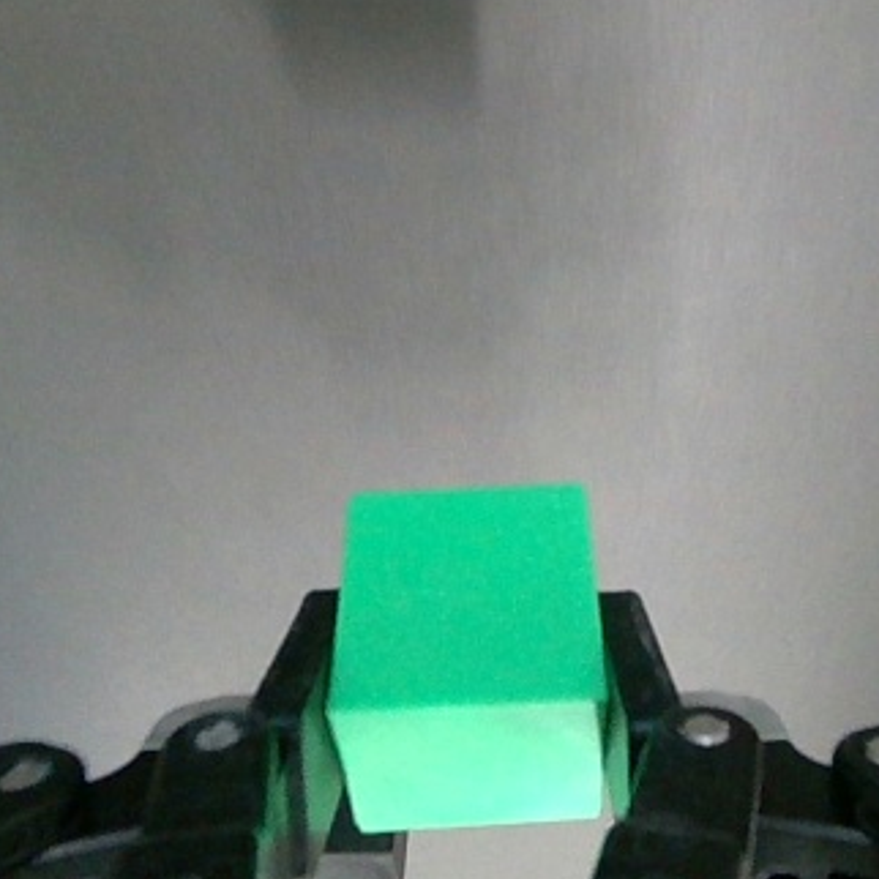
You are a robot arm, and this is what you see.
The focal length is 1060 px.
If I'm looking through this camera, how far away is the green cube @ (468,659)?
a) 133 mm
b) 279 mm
a
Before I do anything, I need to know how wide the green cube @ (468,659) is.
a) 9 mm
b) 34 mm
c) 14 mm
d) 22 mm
b
